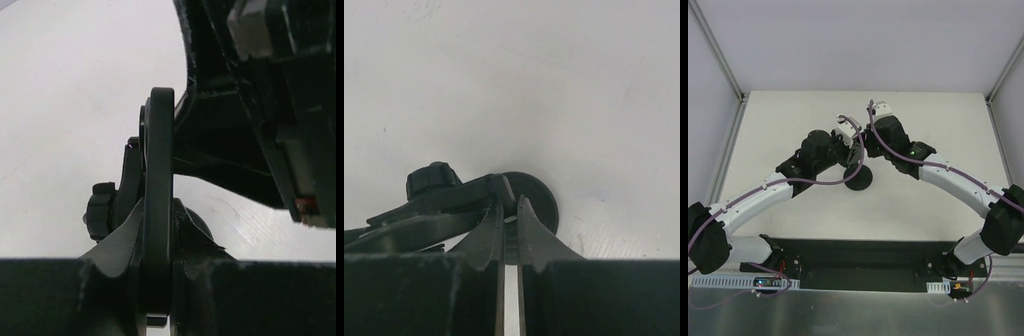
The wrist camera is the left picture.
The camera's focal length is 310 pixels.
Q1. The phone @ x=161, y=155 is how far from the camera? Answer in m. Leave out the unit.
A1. 0.095

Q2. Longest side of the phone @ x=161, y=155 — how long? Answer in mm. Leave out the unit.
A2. 67

